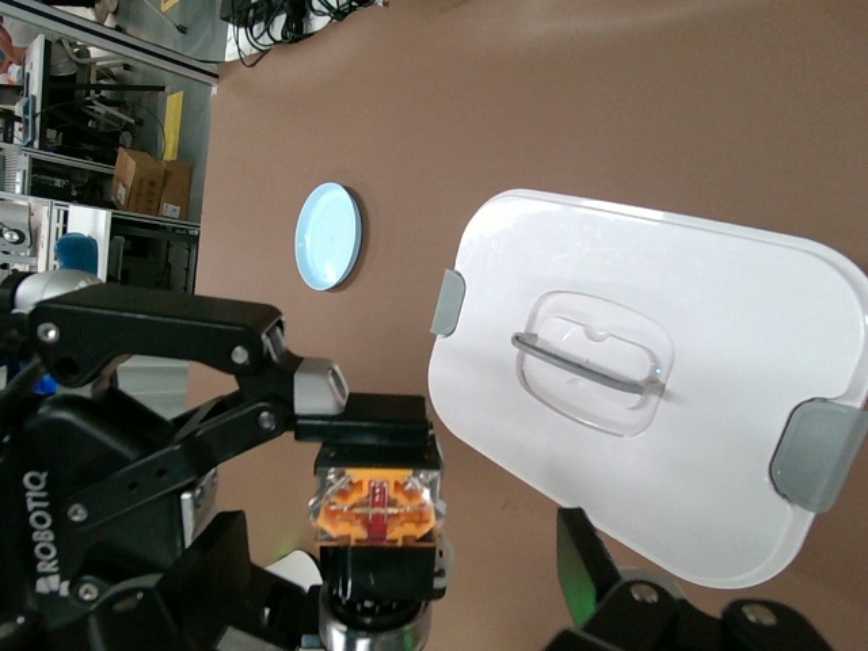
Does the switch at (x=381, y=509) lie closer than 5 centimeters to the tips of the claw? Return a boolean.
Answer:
True
